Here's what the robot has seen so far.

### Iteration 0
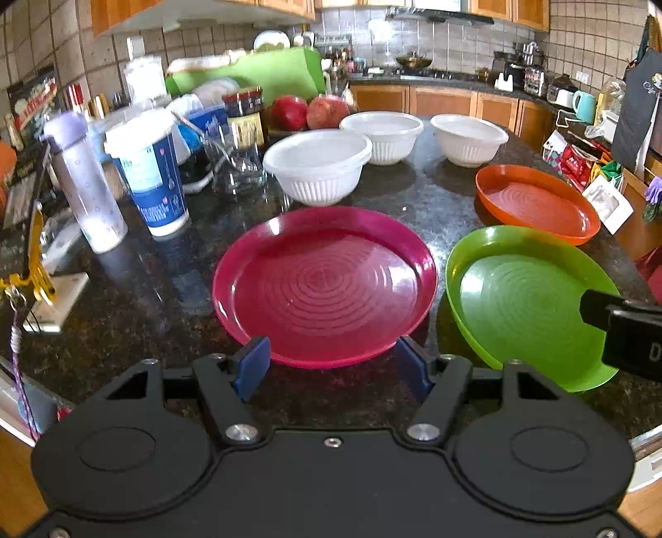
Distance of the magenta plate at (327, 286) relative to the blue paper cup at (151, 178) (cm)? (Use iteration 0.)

Estimated: 24.1 centimetres.


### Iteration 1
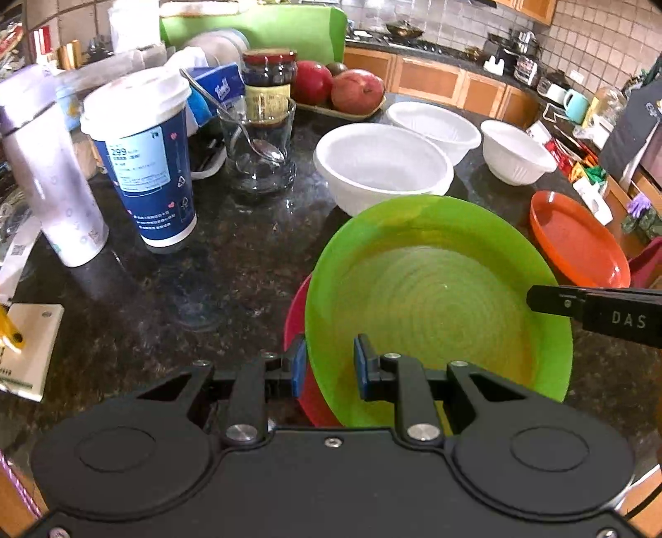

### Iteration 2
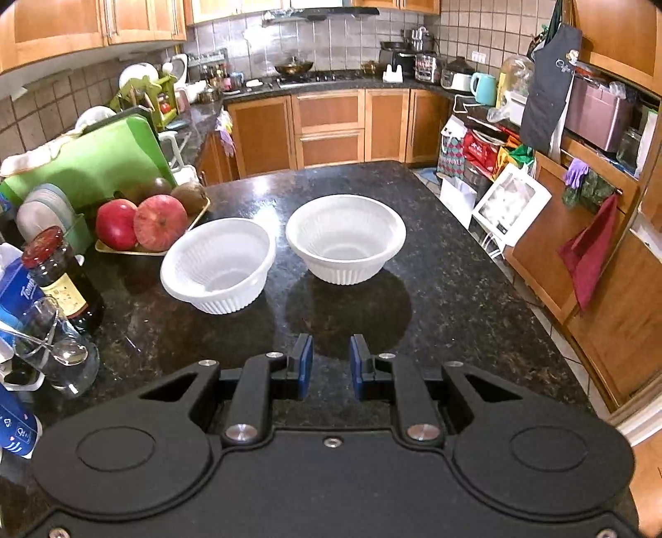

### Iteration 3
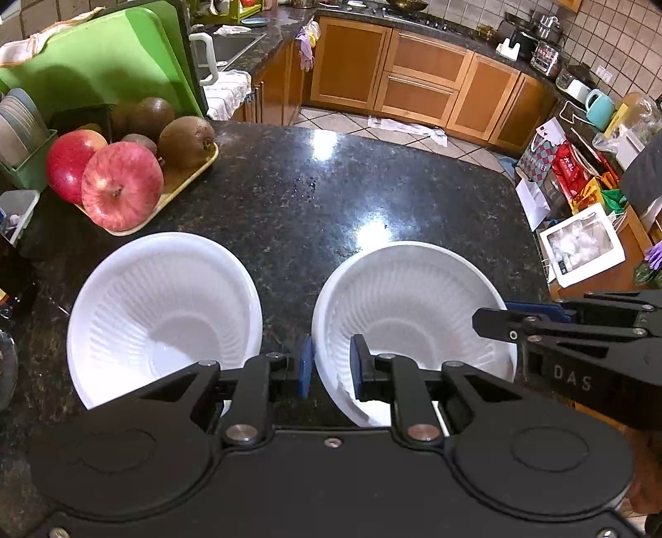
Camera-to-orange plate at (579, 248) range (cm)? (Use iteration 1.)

33.3 centimetres from the camera.

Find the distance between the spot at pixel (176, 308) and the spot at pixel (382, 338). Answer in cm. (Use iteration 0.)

It comes to 18.6 centimetres.


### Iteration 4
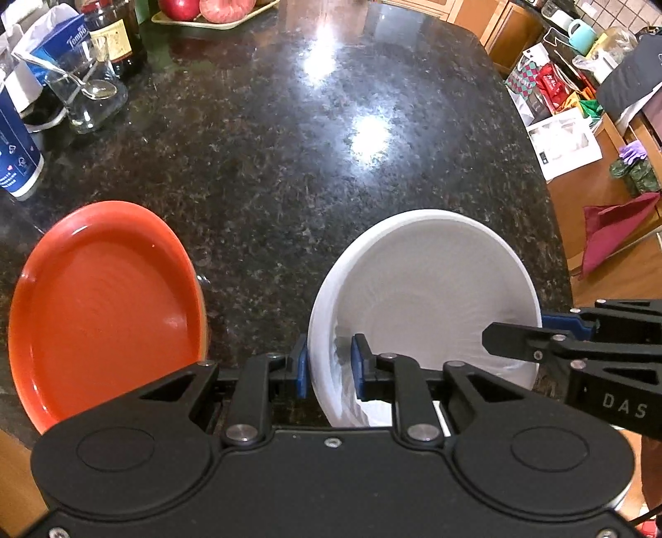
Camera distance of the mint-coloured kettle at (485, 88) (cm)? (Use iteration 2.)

Maybe 164.6 centimetres.

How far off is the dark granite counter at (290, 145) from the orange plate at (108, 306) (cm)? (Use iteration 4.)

The distance is about 20.4 centimetres.

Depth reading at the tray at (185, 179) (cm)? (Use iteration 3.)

Roughly 28.1 centimetres from the viewpoint.

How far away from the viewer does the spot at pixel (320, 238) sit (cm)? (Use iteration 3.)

27.0 centimetres.

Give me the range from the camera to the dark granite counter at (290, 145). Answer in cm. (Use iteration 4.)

Estimated at 26.0 centimetres.

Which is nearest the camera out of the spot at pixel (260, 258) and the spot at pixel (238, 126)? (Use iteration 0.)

The spot at pixel (260, 258) is closest.

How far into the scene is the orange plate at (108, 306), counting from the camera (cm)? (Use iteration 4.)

It's 18.4 centimetres away.

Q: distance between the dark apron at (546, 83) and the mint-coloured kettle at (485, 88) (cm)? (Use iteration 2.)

~79.6 centimetres

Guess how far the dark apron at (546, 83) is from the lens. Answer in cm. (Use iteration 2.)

It's 95.4 centimetres away.

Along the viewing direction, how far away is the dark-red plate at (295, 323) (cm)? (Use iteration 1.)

Somewhere near 21.0 centimetres.

